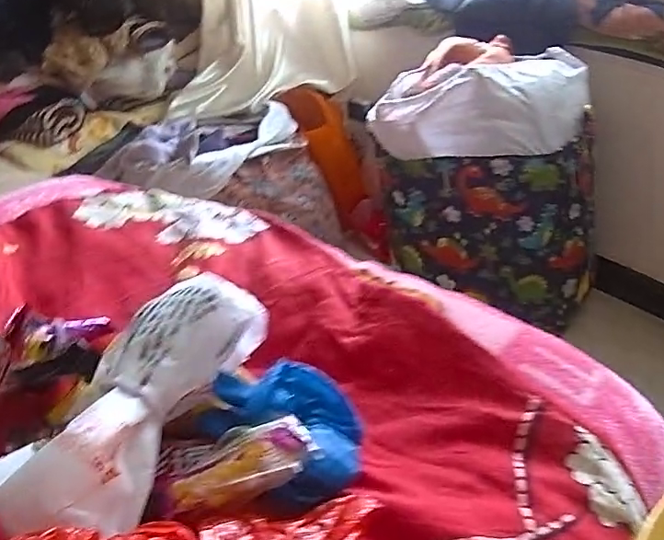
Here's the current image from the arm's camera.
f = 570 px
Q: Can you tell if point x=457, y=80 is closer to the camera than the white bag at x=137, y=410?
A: no
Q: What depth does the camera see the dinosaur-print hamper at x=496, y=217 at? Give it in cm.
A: About 114.9 cm.
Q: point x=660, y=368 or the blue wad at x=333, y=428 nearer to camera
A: The blue wad at x=333, y=428 is in front.
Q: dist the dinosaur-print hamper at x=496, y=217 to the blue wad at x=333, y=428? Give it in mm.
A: That's roughly 976 mm.
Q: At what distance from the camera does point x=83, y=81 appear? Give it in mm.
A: The depth is 1545 mm.
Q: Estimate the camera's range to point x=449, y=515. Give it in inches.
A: The camera is 9.2 in from point x=449, y=515.
